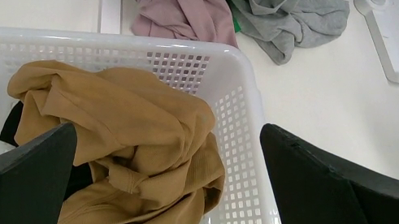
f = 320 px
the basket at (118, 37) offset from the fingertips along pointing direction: 8.1in
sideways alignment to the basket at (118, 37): 2.6in left
